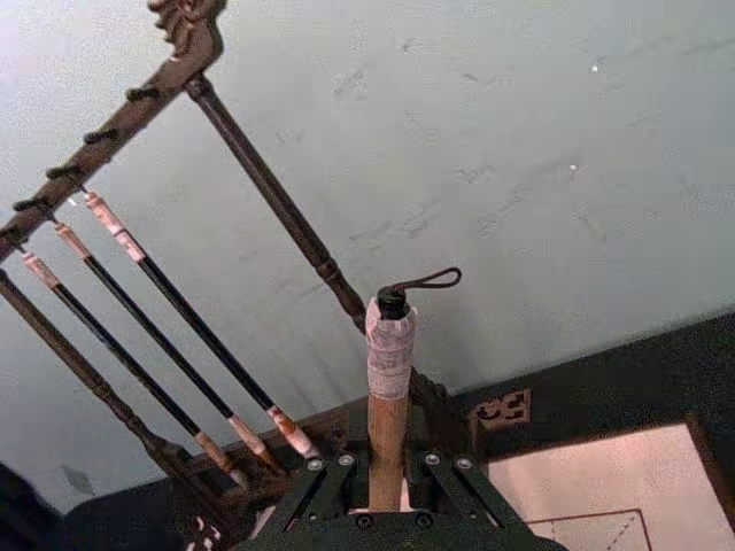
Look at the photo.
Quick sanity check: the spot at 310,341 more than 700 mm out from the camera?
No.
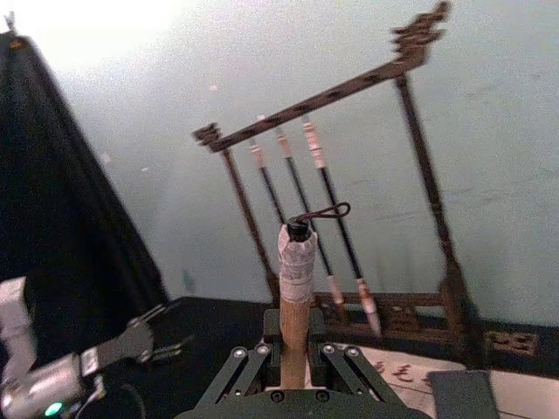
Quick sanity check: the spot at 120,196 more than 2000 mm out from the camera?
No.
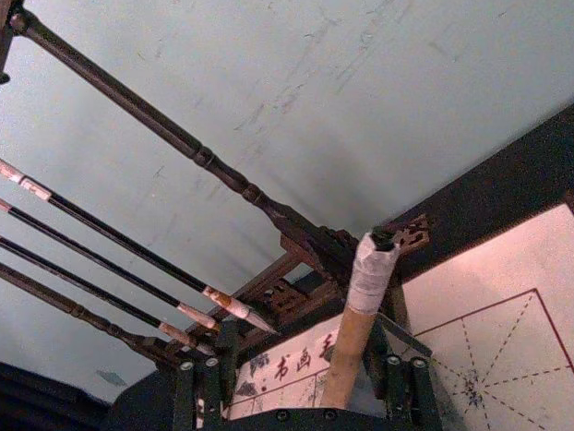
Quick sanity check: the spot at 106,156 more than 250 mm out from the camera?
Yes.
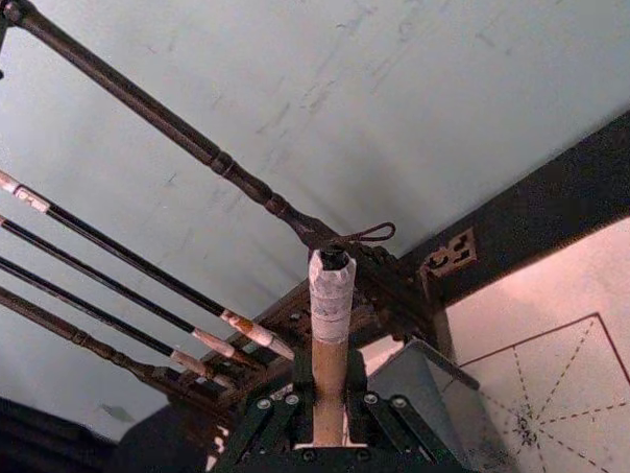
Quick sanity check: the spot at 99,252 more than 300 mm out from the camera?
Yes.
